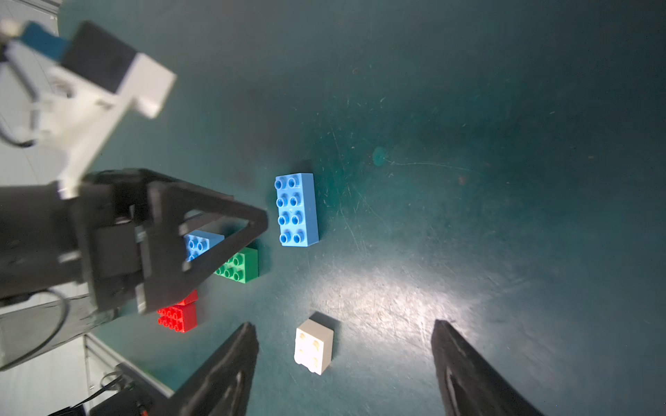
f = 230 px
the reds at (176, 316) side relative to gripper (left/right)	Left
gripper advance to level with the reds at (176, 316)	16.9 cm
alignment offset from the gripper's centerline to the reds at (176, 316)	Left: 23.0 cm, down: 19.3 cm
